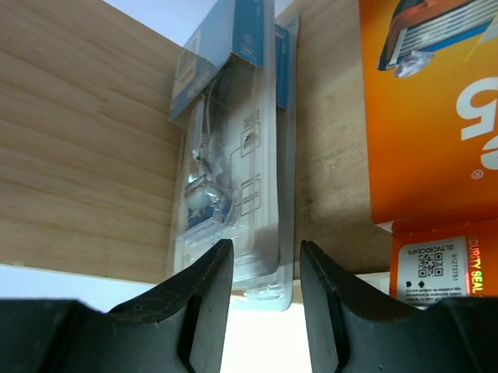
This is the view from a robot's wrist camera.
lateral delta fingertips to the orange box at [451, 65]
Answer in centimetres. 6 cm to the right
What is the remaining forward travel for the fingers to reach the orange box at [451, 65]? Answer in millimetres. Approximately 14 mm
